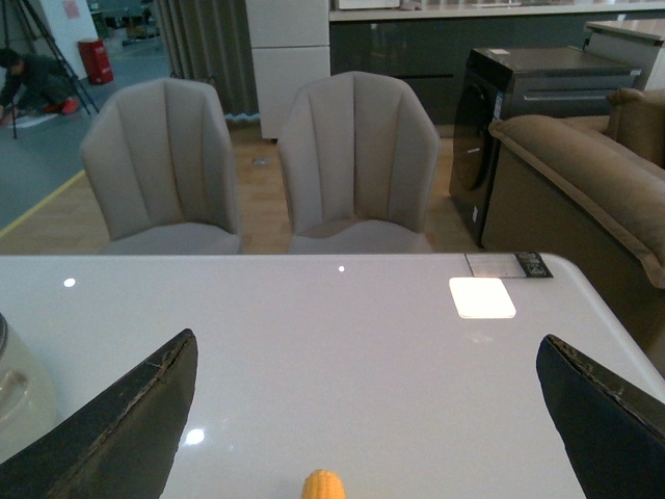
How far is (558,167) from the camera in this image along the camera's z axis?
1324 mm

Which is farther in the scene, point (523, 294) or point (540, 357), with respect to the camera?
point (523, 294)

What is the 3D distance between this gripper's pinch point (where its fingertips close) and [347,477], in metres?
0.384

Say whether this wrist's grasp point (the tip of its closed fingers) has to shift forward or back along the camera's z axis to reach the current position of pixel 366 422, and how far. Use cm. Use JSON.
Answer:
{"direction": "forward", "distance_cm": 38.2}

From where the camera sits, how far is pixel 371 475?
42.6 cm

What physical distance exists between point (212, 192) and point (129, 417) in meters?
1.360

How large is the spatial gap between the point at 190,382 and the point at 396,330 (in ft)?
1.774

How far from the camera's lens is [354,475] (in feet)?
1.398

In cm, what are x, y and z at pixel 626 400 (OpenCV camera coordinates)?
(5.4, 2.7, 7.5)

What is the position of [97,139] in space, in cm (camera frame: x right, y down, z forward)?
(-71.3, -34.8, 124.2)

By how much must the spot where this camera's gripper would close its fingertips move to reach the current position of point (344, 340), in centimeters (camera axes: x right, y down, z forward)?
(0.9, 10.1, 49.8)

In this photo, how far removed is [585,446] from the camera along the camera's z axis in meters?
0.084

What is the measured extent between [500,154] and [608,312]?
1.293 metres

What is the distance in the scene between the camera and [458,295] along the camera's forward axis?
675 mm

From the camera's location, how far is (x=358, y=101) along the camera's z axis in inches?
48.50

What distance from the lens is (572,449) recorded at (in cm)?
8.8

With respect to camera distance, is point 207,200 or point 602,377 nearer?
point 602,377

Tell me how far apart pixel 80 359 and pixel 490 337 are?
1.896 ft

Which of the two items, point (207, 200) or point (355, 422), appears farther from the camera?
point (207, 200)

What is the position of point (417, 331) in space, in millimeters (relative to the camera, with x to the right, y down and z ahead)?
(125, 113, 612)

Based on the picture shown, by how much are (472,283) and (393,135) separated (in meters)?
0.687

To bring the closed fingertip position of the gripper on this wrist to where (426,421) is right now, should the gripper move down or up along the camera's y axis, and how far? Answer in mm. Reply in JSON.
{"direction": "down", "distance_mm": 173}

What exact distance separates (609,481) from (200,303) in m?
0.655

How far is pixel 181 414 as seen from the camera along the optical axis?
0.090 meters

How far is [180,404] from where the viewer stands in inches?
3.54

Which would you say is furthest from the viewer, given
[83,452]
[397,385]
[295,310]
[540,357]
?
[295,310]

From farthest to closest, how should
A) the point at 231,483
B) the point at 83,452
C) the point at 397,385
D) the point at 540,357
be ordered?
the point at 397,385 → the point at 231,483 → the point at 540,357 → the point at 83,452
